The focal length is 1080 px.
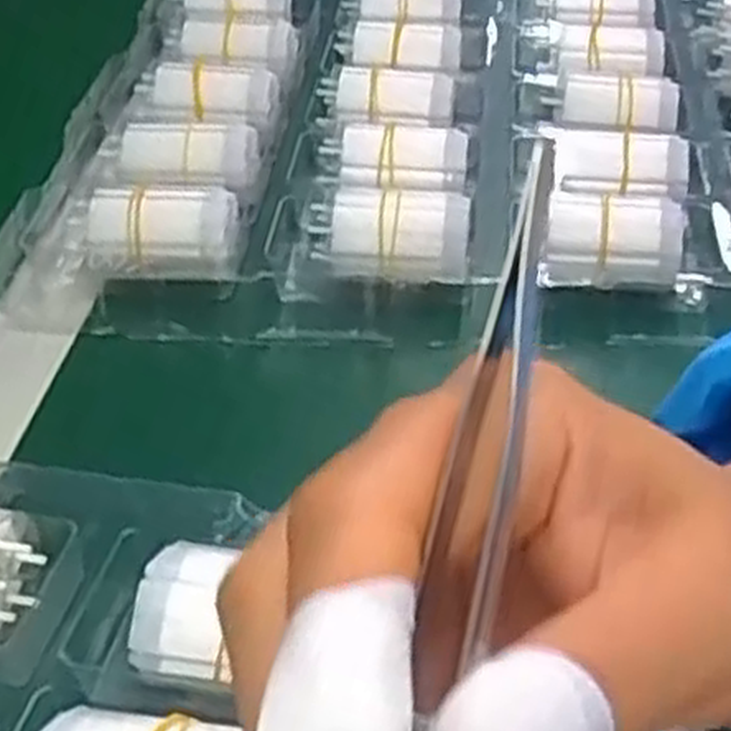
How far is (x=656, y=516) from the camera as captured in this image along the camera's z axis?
0.171 metres

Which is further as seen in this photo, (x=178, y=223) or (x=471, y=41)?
(x=471, y=41)

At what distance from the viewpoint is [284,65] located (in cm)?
56.7

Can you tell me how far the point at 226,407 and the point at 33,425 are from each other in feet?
0.250

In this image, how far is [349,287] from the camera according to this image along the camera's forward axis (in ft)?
1.462

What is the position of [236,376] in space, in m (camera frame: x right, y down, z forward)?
(-0.051, 0.004, 0.443)

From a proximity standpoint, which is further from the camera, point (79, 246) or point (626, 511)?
point (79, 246)

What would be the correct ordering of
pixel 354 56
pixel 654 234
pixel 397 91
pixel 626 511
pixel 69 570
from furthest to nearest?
pixel 354 56 → pixel 397 91 → pixel 654 234 → pixel 69 570 → pixel 626 511

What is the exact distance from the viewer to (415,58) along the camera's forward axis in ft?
1.847

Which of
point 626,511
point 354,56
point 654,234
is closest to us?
point 626,511

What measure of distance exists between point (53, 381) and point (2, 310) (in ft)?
0.115

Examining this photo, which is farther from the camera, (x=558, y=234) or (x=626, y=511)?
(x=558, y=234)

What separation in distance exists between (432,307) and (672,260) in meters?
0.100

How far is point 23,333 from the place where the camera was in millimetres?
451

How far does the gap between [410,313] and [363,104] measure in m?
0.128

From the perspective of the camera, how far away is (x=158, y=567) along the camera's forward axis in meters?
0.311

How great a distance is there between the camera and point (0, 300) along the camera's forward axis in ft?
1.475

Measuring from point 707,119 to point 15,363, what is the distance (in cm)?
35.0

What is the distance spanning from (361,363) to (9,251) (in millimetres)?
148

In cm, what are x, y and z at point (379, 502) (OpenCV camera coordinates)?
(0.2, 1.8, 14.5)

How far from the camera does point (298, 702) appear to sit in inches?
5.22

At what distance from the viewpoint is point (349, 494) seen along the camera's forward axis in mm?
146

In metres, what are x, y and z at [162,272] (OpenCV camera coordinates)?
(-0.079, -0.037, 0.436)
